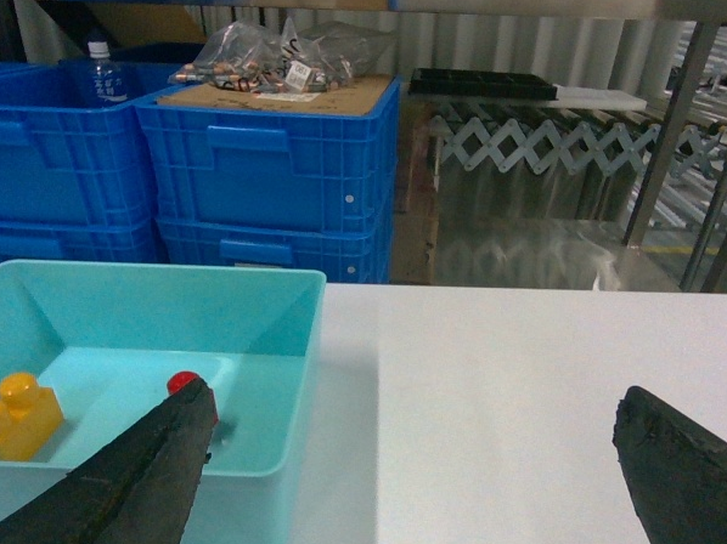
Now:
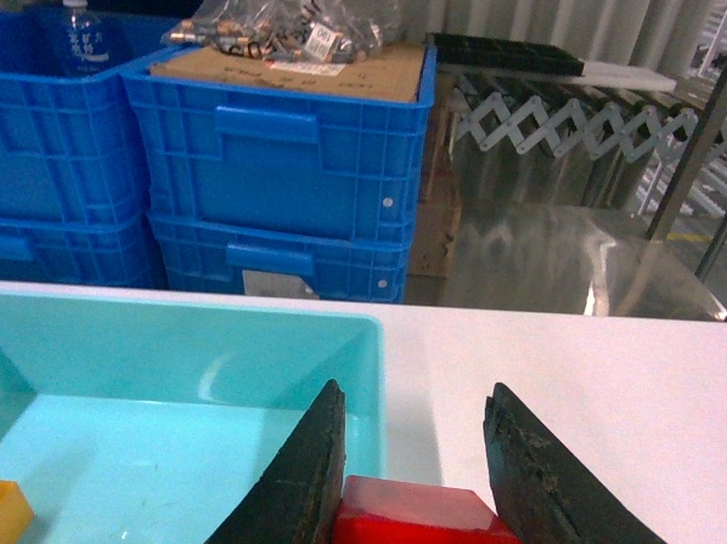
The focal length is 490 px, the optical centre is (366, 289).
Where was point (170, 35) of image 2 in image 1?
[176, 76]
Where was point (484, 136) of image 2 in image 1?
[467, 157]
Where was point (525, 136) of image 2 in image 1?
[506, 156]
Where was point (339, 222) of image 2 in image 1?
[311, 218]
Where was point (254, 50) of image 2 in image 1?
[243, 84]
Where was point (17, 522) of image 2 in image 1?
[52, 419]
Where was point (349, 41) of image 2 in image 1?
[323, 74]
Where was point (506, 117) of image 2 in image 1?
[486, 139]
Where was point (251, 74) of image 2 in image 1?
[239, 102]
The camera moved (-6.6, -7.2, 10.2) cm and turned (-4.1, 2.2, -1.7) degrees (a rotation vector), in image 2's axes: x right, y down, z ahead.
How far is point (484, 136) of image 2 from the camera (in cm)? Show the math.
Match in image 1: (467, 157)
Lens distortion: small
Without the rotation = (467, 157) rotated by (4.1, -2.2, 1.7) degrees = (454, 123)
Parallax in x = 454 - 484 = -30 px
Pixels from centre = 454 - 366 = 88 px
Depth = (focal length · move right - pixels from centre · move ahead) / parallax = (490 · (-6.6) - 88 · 10.2) / (-30) = (-3234 - 897.6) / (-30) = -4131.6 / (-30) = 137.7 cm
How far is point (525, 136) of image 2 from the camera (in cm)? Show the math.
Match in image 1: (506, 156)
Lens distortion: small
Without the rotation = (506, 156) rotated by (4.1, -2.2, 1.7) degrees = (493, 123)
Parallax in x = 493 - 525 = -32 px
Pixels from centre = 493 - 366 = 127 px
Depth = (focal length · move right - pixels from centre · move ahead) / parallax = (490 · (-6.6) - 127 · 10.2) / (-32) = (-3234 - 1295.4) / (-32) = -4529.4 / (-32) = 141.5 cm
